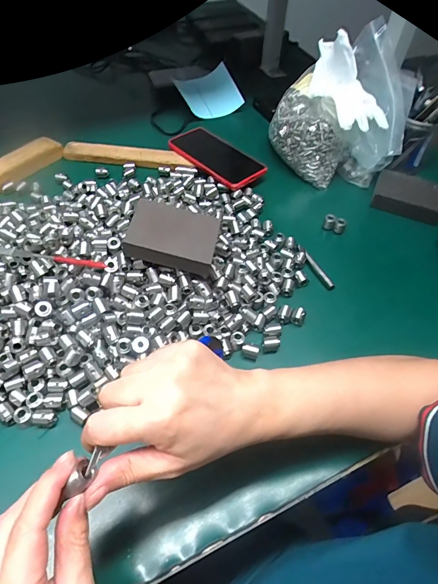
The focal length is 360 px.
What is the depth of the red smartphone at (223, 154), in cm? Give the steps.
Opposite edges: (177, 134), (255, 182)
True span parallel to the image plane ≈ 15.0 cm
Span in pixels = sqrt((255 - 177)^2 + (182 - 134)^2) = 92 px
Distance = focal length * true span / span in pixels = 360 * 15.0 / 92 = 58.7 cm
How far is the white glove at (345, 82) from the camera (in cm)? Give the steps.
Opposite edges: (321, 39), (364, 132)
True span parallel to the image plane ≈ 15.2 cm
Span in pixels = sqrt((364 - 321)^2 + (132 - 39)^2) = 102 px
Distance = focal length * true span / span in pixels = 360 * 15.2 / 102 = 53.6 cm
